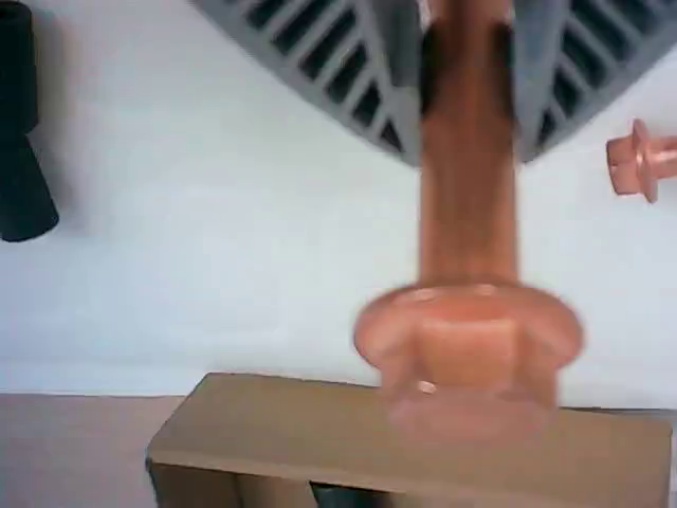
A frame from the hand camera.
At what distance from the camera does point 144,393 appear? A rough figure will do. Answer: About 24 cm
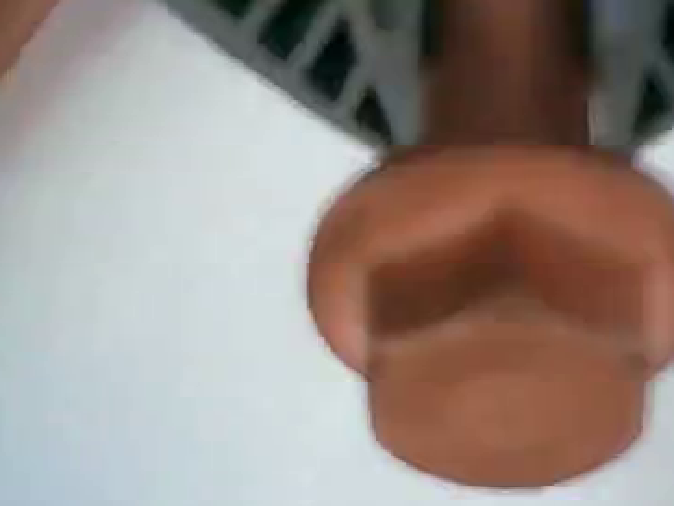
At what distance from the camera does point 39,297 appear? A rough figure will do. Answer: About 18 cm
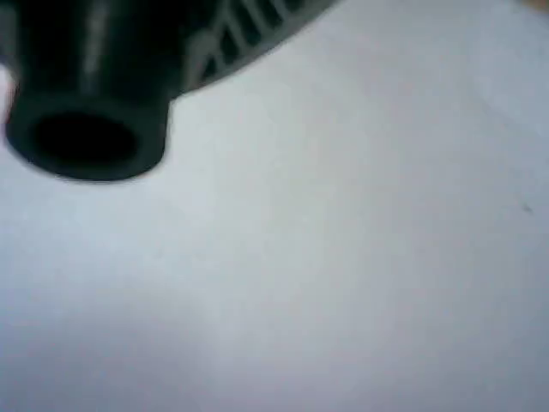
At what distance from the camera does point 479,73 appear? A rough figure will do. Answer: About 14 cm
